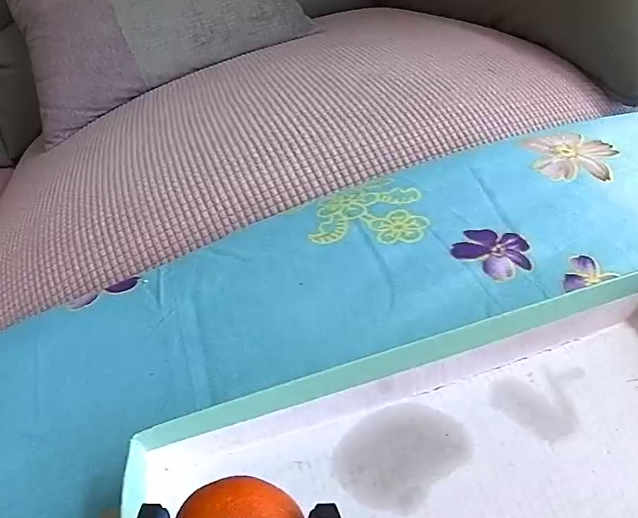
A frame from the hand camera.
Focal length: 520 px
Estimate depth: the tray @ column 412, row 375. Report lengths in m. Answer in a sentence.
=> Looking through the camera, the tray @ column 412, row 375 is about 0.225 metres away.
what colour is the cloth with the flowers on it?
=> bright blue
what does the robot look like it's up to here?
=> probably picking up or placing a round fruit
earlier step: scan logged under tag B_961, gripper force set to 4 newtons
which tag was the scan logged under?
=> B_961
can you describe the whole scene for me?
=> a round orange fruit sits at the bottom edge between two dark gripper tips, in a shallow white box with a pale green rim and some grey stains inside. the box rests on a blue cloth with purple, beige and yellow flowers. behind it there's a pink textured seat cover and a pink and grey cushion.
